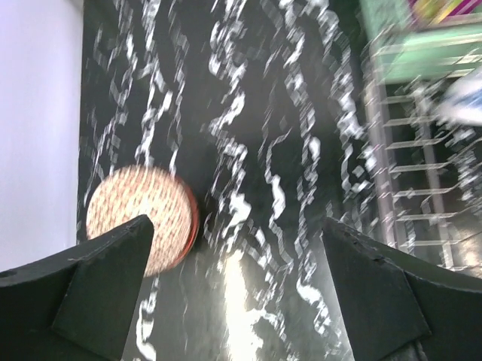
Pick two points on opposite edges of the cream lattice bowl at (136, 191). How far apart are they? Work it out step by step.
Real size ≈ 12.1 cm
Opposite edges: (99, 186), (191, 246)
Apparent size = √((191 − 99)² + (246 − 186)²) = 110 px
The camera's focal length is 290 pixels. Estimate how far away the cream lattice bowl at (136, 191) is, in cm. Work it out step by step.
Distance = focal length × real size ÷ apparent size = 290 × 12.1 ÷ 110 = 31.9 cm
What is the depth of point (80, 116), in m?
0.45
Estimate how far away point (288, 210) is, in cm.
38.8
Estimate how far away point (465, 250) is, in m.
0.35
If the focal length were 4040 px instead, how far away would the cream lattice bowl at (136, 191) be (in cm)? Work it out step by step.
Distance = focal length × real size ÷ apparent size = 4040 × 12.1 ÷ 110 = 444.4 cm
